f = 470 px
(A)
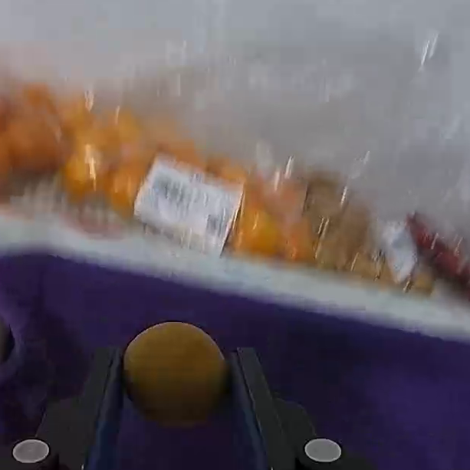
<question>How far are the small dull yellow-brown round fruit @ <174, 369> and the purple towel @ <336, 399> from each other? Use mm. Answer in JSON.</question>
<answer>{"value_mm": 158}</answer>
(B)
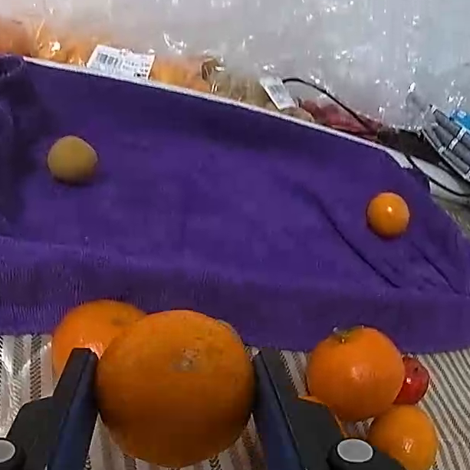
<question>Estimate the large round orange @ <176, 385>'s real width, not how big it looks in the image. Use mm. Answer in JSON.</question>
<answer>{"value_mm": 39}</answer>
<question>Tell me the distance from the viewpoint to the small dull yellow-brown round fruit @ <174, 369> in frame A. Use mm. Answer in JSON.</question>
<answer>{"value_mm": 110}</answer>
